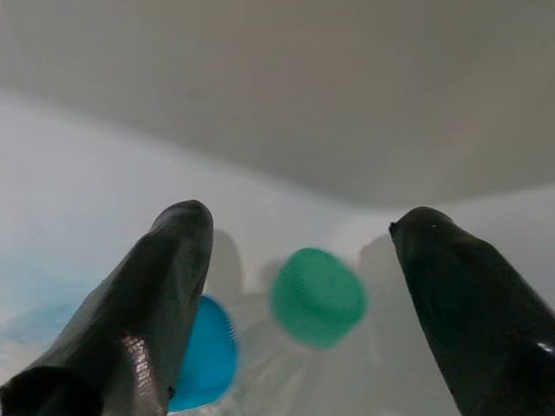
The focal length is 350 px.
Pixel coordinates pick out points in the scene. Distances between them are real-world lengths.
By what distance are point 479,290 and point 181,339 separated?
58mm

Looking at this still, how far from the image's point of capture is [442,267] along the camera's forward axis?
0.246 feet

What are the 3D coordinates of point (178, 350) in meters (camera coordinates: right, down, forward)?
(-0.019, 0.029, 0.070)

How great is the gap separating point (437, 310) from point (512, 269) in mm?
17

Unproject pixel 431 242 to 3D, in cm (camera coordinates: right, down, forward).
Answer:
(3.6, 0.9, 8.1)

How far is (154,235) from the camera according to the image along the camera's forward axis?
0.248 ft

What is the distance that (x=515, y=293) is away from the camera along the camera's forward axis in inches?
2.44

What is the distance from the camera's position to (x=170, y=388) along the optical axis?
6.8 cm

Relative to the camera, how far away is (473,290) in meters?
0.066

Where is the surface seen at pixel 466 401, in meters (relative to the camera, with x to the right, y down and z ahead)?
(0.037, 0.038, 0.068)

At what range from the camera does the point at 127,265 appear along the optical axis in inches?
2.59

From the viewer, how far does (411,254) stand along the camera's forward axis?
8.8 centimetres

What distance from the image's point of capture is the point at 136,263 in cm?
6.6

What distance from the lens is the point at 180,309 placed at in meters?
0.070
